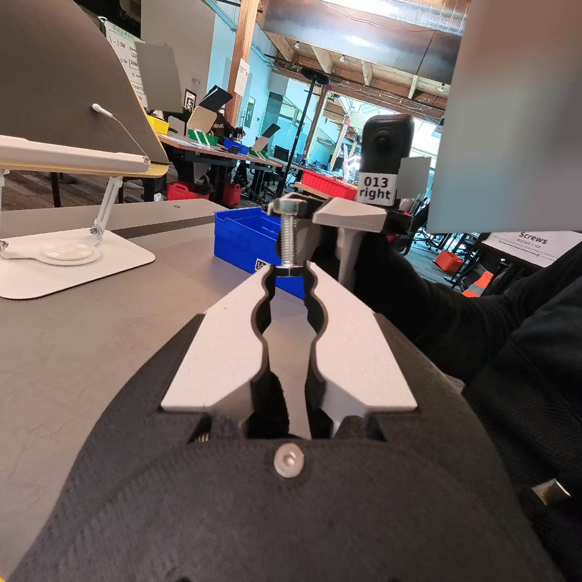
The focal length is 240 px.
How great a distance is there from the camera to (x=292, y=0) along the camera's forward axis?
3.54 meters

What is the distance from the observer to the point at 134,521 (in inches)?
1.64

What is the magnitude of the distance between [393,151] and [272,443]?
25.6cm

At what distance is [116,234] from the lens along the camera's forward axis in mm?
526

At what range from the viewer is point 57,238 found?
1.432 feet

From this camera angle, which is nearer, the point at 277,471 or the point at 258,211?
the point at 277,471

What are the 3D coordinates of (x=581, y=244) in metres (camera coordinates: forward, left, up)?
(0.268, -0.320, 0.051)

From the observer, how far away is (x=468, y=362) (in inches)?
11.62

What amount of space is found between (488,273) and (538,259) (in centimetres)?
142.3

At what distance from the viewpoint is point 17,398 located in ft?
0.73

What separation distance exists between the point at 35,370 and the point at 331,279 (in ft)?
1.05

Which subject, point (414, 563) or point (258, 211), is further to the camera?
point (258, 211)

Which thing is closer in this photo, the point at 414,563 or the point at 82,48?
the point at 414,563

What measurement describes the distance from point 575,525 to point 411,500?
18.6cm

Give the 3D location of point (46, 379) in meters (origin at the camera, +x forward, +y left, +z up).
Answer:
(0.243, 0.243, -0.089)

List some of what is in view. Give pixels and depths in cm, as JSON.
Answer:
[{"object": "blue plastic bin", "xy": [242, 233], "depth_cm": 51.9}, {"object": "grey tabletop", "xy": [94, 330], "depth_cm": 30.8}, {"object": "silver threaded steel bolt", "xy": [288, 239], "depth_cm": 13.9}]

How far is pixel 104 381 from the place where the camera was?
260mm

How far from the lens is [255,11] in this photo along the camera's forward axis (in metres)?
3.52
